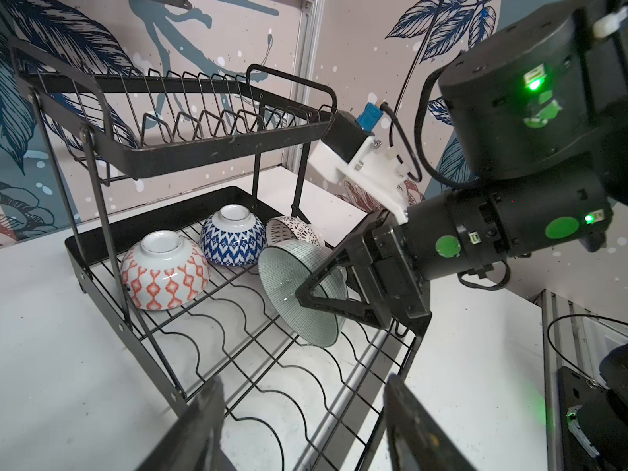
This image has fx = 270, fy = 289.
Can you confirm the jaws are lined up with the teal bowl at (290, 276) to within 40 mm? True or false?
false
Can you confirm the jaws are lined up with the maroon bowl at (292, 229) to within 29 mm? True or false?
false
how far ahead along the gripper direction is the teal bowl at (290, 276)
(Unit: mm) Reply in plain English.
185 mm from the fingertips.
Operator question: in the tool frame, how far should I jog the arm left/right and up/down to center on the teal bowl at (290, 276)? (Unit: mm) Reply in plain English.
The in-plane displacement from the gripper axis to the teal bowl at (290, 276) amounts to 13 mm to the left and 88 mm down.
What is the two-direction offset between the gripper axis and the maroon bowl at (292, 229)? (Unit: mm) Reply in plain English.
Go 13 mm to the left and 72 mm down.
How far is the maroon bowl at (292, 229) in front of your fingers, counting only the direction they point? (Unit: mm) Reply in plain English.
It's 266 mm.
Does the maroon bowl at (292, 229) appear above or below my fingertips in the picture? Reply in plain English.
The maroon bowl at (292, 229) appears above the fingertips in the picture.
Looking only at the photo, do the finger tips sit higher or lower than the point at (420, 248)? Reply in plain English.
In the photo, the finger tips appear lower than the point at (420, 248).
